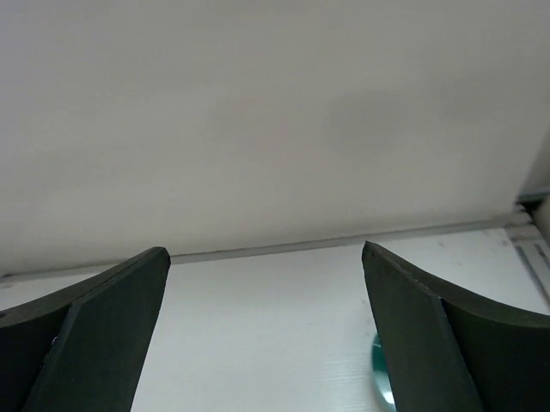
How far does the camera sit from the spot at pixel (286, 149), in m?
0.496 m from the camera.
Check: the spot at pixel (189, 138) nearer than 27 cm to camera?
No.
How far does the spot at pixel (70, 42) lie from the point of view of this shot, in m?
The camera is 0.377 m from the spot at pixel (70, 42).
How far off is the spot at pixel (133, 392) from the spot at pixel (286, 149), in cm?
Best guess: 41.4 cm.
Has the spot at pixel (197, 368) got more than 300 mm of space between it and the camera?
Yes.
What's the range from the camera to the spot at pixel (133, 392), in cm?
Somewhere near 11.5 cm.
